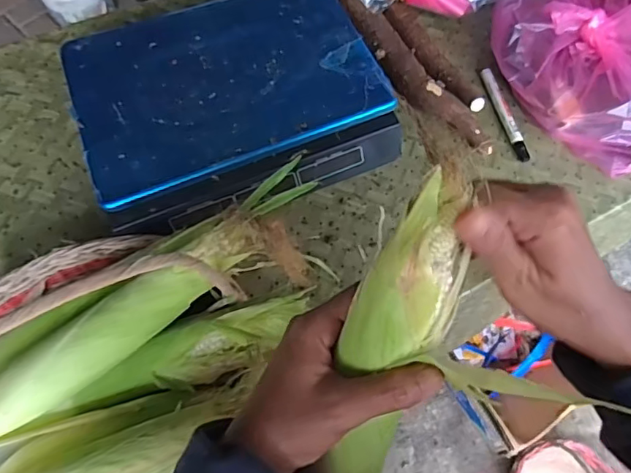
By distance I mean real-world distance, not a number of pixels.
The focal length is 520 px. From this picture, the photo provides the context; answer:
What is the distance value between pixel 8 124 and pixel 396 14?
0.523 meters

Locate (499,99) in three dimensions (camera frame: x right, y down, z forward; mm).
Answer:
(244, -181, 657)

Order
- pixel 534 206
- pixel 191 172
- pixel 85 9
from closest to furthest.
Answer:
1. pixel 534 206
2. pixel 191 172
3. pixel 85 9

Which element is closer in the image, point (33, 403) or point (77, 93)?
point (33, 403)

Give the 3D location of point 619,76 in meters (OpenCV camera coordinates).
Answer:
(0.357, -0.187, 0.560)

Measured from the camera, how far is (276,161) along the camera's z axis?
1.888ft

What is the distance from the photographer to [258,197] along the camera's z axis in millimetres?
494

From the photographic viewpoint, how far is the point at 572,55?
1.990 ft

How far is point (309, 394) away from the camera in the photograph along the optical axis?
0.281 metres

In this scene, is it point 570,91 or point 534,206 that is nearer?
point 534,206

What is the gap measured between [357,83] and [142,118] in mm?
231

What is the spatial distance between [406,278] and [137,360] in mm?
323

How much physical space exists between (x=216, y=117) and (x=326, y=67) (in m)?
0.134

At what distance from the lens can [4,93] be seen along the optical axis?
0.729m

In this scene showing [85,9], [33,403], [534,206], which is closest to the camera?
[534,206]

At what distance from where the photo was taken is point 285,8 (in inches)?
24.31

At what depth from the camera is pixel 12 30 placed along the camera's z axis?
1.860 metres

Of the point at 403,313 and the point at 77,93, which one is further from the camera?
the point at 77,93

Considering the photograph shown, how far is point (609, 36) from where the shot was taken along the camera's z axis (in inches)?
23.14

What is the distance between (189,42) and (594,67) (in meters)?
0.488

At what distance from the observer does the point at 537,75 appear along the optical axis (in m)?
0.603

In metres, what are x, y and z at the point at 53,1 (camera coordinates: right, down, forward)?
(-0.797, -0.729, 1.658)

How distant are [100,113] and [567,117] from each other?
0.530 metres
